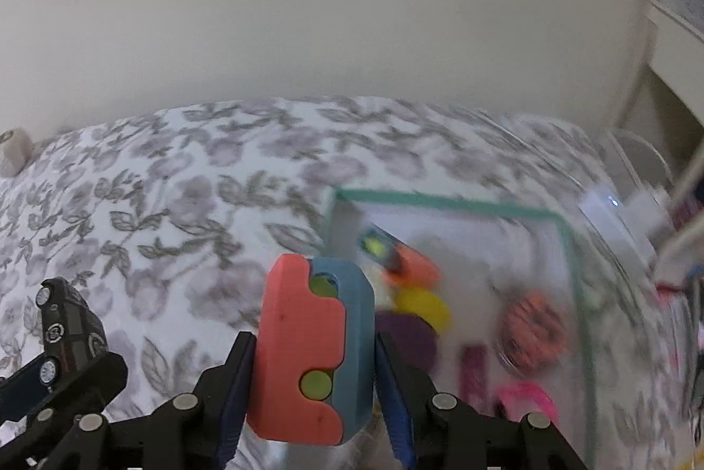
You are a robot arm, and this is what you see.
1. For this image, determine the depth of the teal-rimmed tray. In inches, please. Round it. Use a full sentence.
The teal-rimmed tray is at a depth of 11 in.
2. Exceeds 0.7 in in width: the coral-and-blue block?
Yep.
3. Say the depth of the coral-and-blue block. In inches, please. Round it. Use a full sentence.
From where the picture was taken, the coral-and-blue block is about 4 in away.
